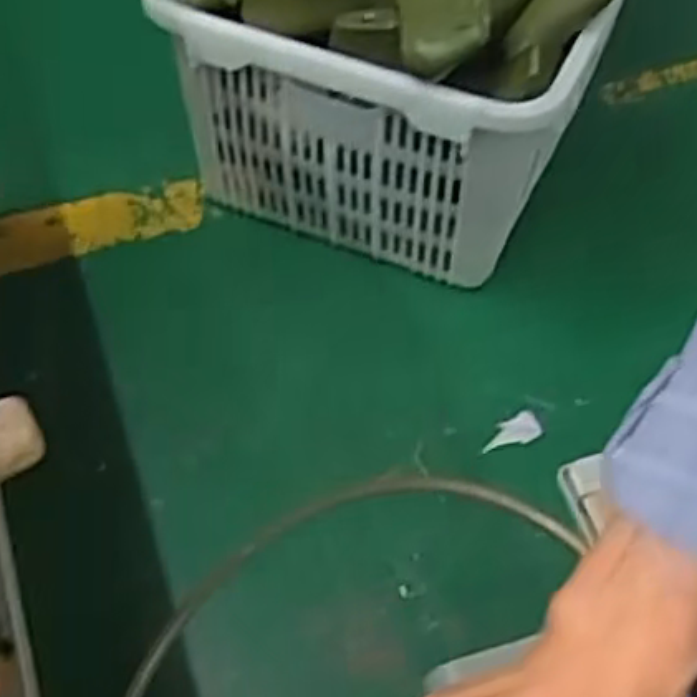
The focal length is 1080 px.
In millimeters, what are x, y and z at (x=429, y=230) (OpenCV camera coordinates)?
(93, -135, 1234)

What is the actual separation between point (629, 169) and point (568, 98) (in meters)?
0.498

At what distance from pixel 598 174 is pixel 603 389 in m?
0.412

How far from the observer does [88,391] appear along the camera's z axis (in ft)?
4.295

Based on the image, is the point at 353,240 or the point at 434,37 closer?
the point at 434,37

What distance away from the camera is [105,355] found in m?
1.330

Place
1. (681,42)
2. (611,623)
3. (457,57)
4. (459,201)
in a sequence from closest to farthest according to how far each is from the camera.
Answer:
(611,623) → (457,57) → (459,201) → (681,42)

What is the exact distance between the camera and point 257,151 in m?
1.252

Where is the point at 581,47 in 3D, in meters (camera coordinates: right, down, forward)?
(0.228, -0.295, 1.043)

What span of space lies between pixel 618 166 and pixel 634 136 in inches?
1.84

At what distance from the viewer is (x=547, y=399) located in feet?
4.090

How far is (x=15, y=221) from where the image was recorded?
137.6cm

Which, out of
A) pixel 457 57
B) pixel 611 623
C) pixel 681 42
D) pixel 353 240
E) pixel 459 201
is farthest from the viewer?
pixel 681 42

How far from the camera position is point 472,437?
3.917 feet

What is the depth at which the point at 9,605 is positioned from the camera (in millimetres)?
692

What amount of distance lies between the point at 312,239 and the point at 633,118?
19.43 inches

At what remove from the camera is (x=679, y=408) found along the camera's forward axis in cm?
39.9

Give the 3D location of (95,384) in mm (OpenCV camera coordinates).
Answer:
(-306, 43, 1315)

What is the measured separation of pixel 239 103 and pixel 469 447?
468 mm

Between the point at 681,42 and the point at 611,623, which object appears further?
the point at 681,42

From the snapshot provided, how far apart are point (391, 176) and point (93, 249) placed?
429 mm

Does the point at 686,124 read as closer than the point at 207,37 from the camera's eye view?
No

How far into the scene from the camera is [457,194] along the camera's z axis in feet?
3.796
